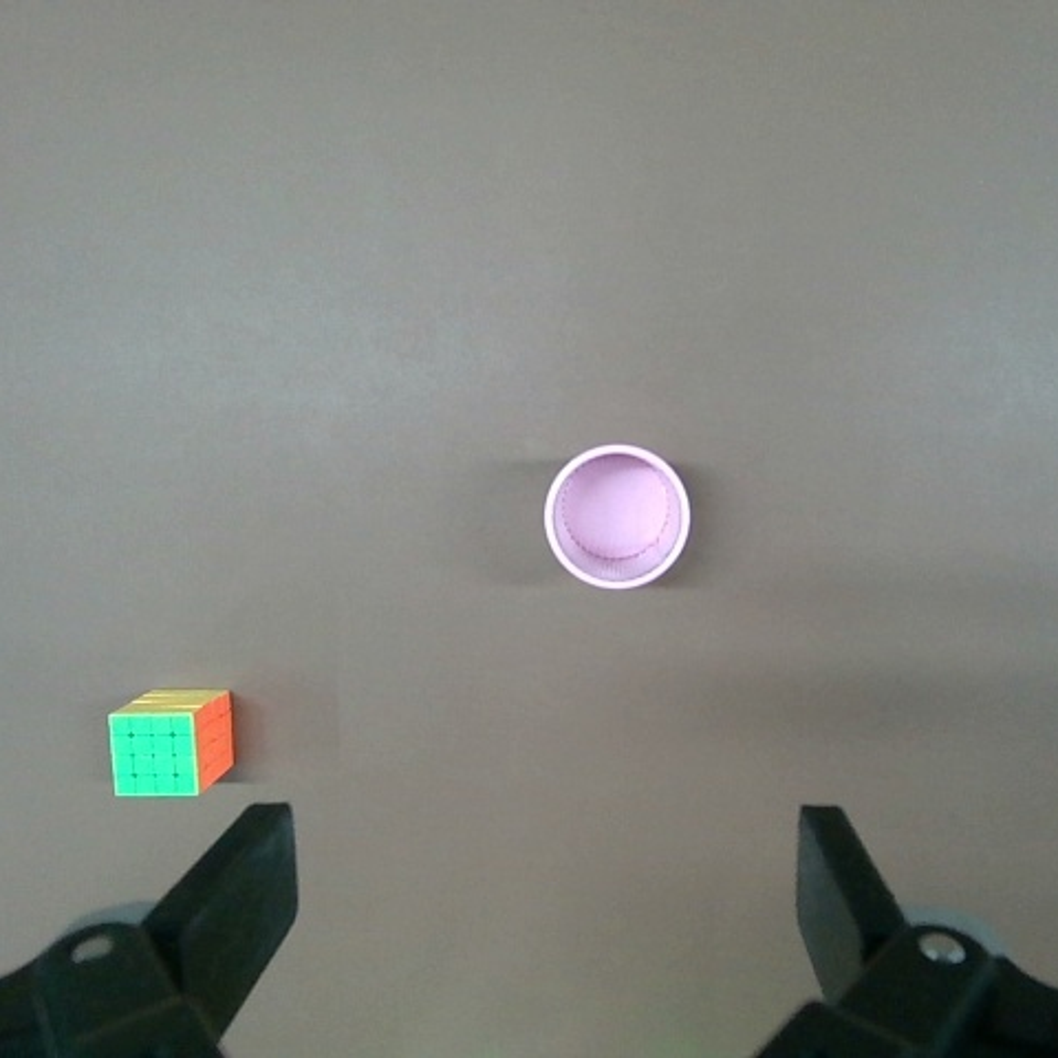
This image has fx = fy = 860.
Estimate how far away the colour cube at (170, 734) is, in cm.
61.8
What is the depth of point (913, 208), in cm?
60.3
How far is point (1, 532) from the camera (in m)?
0.628
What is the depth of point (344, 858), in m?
0.655
